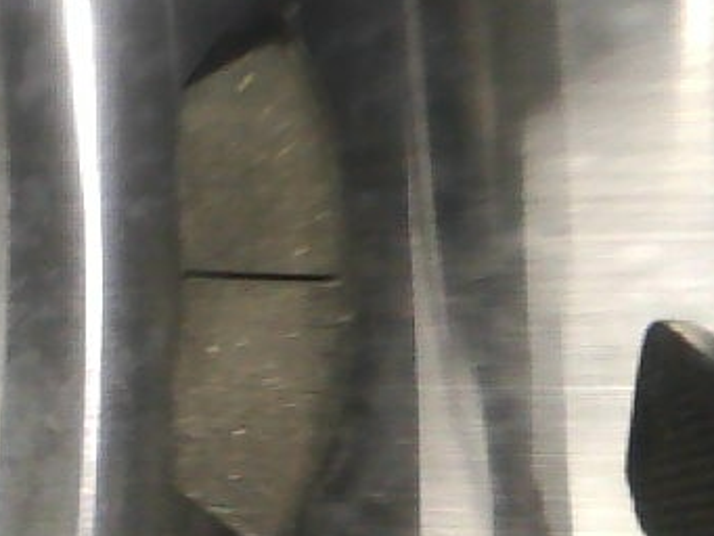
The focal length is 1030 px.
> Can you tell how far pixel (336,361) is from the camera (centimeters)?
22.7 centimeters
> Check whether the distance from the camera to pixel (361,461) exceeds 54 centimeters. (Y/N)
N
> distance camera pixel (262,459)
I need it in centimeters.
22.6 centimeters
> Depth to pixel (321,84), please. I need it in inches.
8.9 inches
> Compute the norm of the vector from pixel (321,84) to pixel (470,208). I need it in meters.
0.042 meters
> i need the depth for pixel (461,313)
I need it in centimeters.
23.2 centimeters
